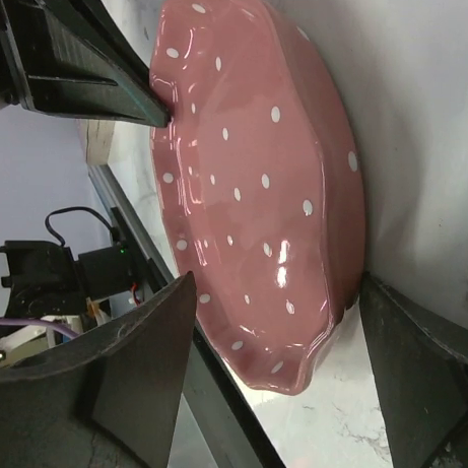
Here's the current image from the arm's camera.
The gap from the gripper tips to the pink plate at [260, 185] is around 5.4 cm.
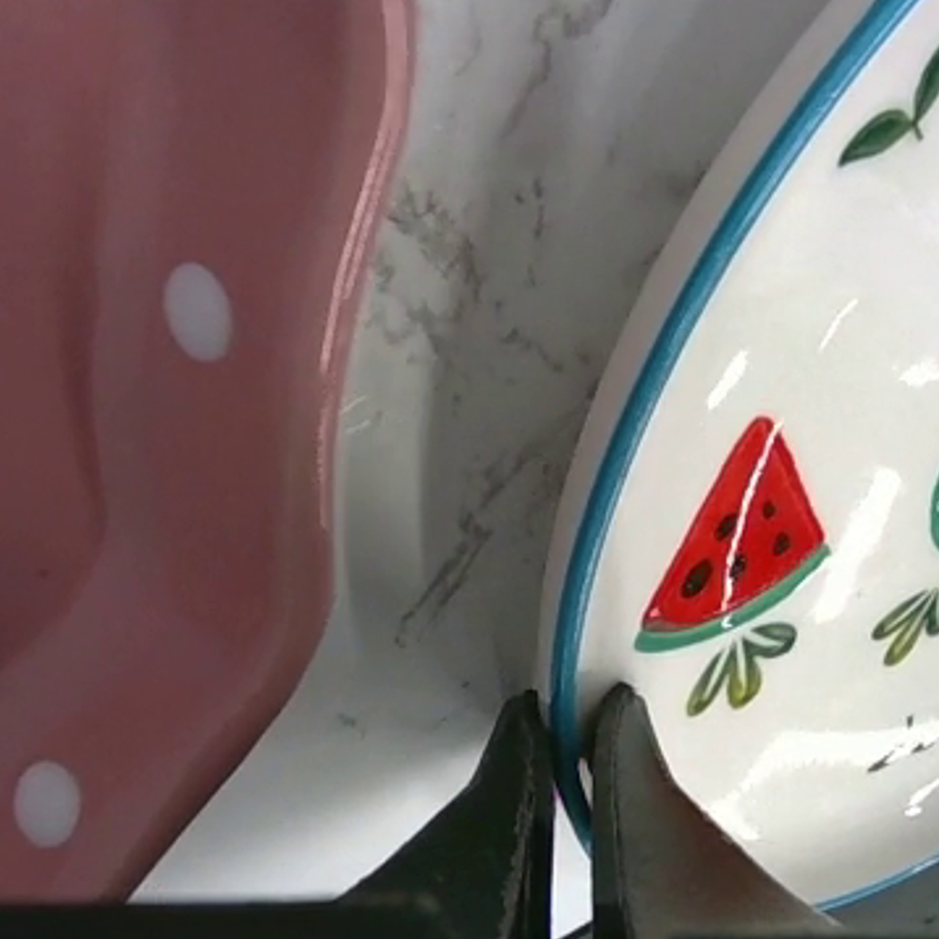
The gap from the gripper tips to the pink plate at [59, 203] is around 9.7 cm.
